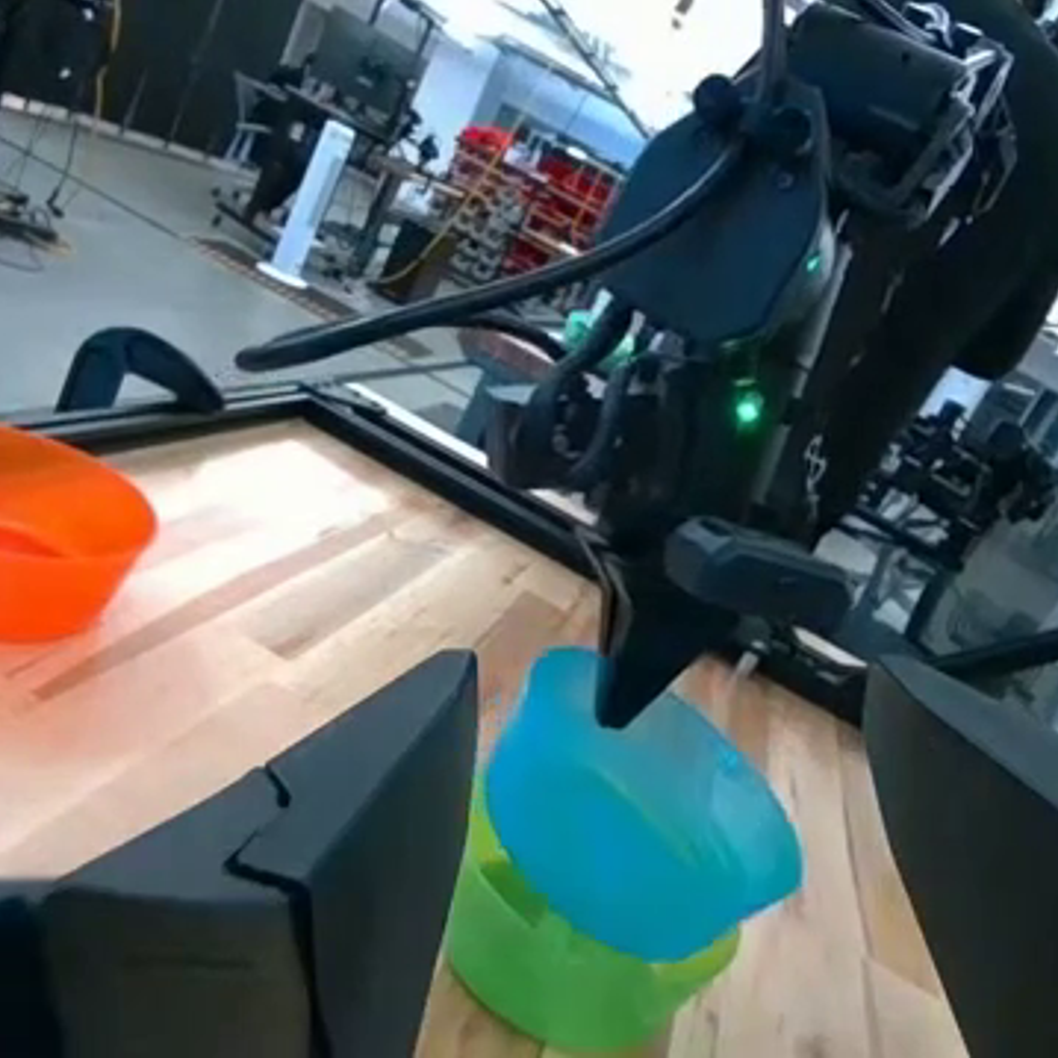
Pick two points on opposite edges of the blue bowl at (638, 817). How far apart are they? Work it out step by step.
Physical span ≈ 10.3 cm
Edge pixels: (520, 704), (738, 923)
Span in the image = sqrt((738 - 520)^2 + (923 - 704)^2) = 309 px
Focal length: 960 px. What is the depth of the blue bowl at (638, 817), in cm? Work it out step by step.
Depth = focal length * physical span / span in the image = 960 * 10.3 / 309 = 32.0 cm
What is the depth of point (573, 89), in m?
4.899
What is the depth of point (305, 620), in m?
0.516
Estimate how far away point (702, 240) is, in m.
0.298
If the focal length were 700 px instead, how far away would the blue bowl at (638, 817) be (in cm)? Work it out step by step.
Depth = focal length * physical span / span in the image = 700 * 10.3 / 309 = 23.3 cm
